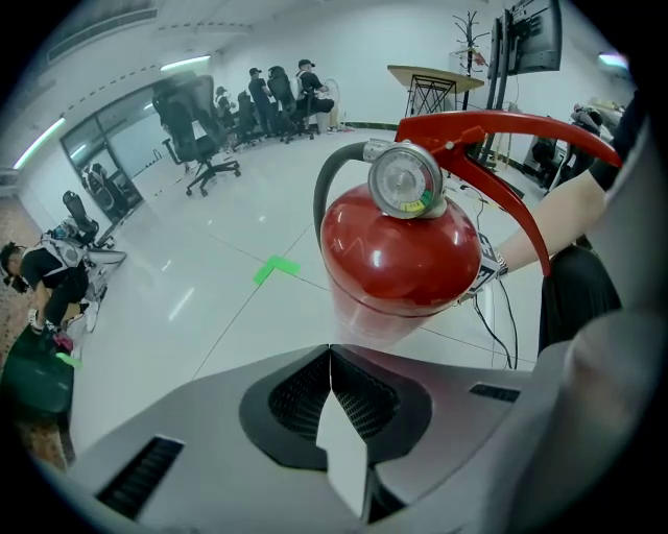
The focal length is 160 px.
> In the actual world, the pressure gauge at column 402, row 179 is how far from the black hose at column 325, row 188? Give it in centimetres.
Roughly 9.5 cm in a straight line.
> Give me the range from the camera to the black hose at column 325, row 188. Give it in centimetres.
14.7 cm, roughly.
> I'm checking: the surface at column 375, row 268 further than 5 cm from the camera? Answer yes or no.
yes
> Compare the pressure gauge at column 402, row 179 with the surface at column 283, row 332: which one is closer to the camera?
The pressure gauge at column 402, row 179 is nearer the lens.
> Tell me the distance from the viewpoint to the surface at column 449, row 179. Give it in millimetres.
About 946 mm.
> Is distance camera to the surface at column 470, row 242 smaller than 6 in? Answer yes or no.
yes
